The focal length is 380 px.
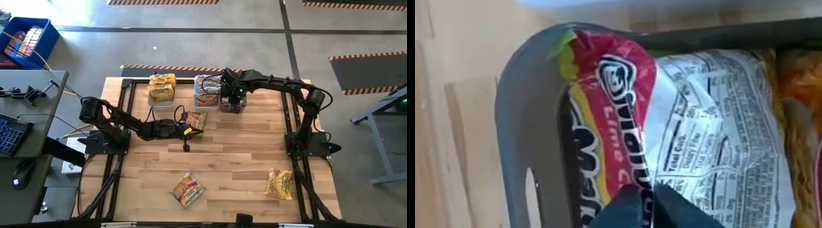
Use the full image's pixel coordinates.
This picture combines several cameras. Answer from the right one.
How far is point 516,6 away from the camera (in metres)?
0.18

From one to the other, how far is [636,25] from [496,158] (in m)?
0.09

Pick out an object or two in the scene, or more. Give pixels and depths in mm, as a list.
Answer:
- lime chili shrimp packet (702,159): 123 mm

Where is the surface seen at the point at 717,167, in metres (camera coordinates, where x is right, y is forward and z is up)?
(0.033, 0.126, -0.018)

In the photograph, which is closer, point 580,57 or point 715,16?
point 580,57

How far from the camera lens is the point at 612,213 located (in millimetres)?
84

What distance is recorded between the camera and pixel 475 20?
6.90 inches

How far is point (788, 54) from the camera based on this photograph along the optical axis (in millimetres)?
158

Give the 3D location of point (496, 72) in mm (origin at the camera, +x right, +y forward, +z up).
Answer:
(-57, 177, 19)

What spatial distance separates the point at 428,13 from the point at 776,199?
16.9 centimetres

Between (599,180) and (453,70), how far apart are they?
0.347ft

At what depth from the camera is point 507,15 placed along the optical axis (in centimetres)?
17.6

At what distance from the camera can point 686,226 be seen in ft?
0.25

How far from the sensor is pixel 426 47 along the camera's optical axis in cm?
17.4

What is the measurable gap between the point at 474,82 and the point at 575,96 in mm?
86

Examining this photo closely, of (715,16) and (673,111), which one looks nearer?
(673,111)

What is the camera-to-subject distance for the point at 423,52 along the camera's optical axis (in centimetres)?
17.4
